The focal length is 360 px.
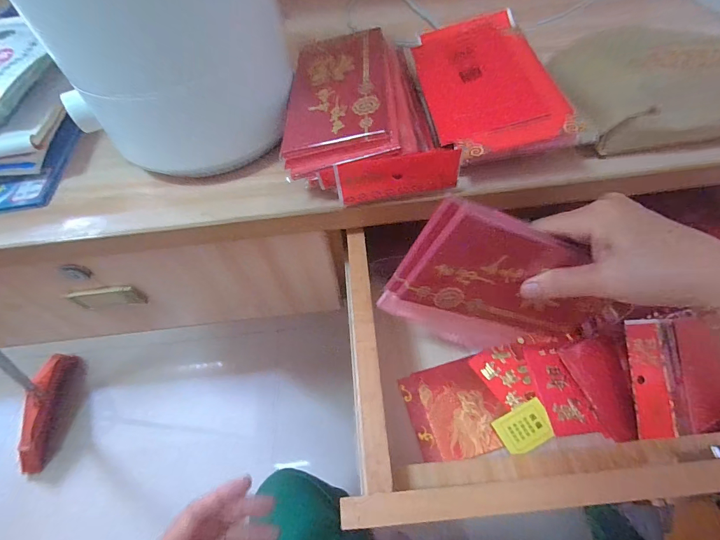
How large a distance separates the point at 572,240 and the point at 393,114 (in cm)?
16.8

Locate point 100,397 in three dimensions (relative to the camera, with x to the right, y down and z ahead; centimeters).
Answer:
(-81.5, 39.8, 112.4)

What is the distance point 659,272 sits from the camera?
210mm

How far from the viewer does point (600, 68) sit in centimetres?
33.6

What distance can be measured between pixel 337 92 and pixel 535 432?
0.363 metres

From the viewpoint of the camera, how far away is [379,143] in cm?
27.9

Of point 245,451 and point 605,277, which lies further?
point 245,451

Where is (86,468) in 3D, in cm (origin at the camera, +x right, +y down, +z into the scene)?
(-82.6, 60.0, 108.3)

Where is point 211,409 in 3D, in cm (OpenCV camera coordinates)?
(-53.7, 50.1, 129.1)

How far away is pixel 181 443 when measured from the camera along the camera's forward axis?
1.231m

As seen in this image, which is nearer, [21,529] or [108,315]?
[108,315]

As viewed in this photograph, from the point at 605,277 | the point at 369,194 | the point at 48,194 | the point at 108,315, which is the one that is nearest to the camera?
the point at 605,277

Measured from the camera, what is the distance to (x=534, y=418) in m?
0.343

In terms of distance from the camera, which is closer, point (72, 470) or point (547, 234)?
point (547, 234)

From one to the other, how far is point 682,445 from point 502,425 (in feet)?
0.425

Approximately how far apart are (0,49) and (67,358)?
999 mm

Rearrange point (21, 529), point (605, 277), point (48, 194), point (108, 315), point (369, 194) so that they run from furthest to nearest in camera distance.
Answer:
point (21, 529) → point (108, 315) → point (48, 194) → point (369, 194) → point (605, 277)

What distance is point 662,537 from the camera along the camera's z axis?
599 mm

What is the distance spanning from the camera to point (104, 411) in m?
1.124

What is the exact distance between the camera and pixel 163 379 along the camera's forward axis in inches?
48.73

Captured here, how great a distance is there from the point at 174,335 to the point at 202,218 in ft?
3.561

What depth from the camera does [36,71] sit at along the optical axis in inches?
13.91

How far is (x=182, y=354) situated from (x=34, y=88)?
1.056 meters
